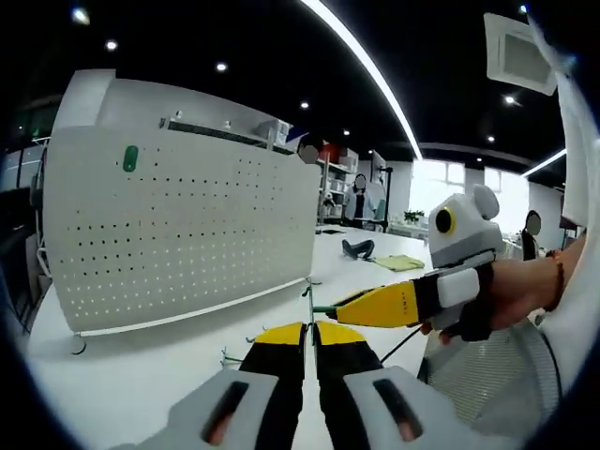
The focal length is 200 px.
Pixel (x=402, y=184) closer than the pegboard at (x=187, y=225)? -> no
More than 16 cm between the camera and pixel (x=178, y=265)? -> yes
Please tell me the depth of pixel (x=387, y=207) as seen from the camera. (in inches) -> Depth: 84 in.
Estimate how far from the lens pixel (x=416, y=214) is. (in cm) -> About 365 cm.
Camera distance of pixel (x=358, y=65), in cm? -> About 206 cm.
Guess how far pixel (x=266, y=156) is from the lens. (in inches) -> 18 in or so.
